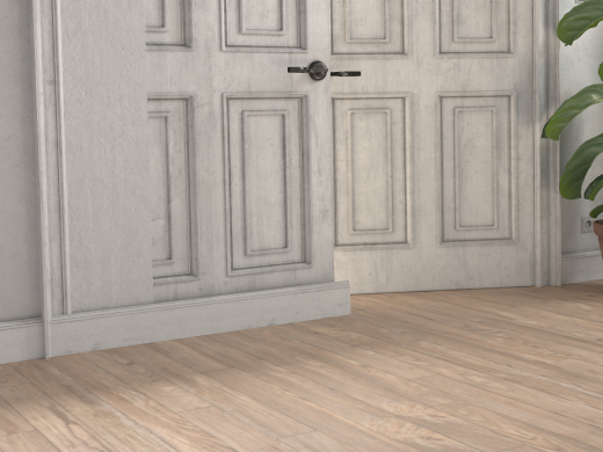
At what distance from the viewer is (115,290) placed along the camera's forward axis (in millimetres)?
3714

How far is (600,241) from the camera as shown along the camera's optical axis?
4487mm

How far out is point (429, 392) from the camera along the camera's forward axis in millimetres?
3007

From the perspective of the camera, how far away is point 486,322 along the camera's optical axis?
3.95 meters

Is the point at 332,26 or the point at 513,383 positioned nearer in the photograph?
the point at 513,383

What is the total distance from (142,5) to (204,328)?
121 centimetres

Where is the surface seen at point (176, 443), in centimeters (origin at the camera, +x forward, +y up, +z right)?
(261, -54, -31)

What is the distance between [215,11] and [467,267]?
169cm

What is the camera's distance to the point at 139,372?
334cm

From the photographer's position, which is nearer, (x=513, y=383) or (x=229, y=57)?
(x=513, y=383)

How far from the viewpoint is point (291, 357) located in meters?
3.48

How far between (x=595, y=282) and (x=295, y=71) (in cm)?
186

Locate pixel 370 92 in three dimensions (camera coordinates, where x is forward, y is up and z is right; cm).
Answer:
(454, 60, 31)

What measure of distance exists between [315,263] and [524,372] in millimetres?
1180

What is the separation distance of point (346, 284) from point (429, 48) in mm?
1169

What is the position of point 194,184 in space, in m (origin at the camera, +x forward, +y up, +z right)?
(3.85, 0.15, -0.40)

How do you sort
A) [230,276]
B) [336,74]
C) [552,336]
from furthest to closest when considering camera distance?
1. [336,74]
2. [230,276]
3. [552,336]

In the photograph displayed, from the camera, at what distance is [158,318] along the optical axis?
3.77 meters

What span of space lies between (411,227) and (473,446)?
7.15 feet

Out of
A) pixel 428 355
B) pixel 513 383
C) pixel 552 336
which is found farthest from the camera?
pixel 552 336

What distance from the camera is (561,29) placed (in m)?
4.51

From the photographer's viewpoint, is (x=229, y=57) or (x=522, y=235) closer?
(x=229, y=57)

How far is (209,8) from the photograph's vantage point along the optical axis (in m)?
3.82
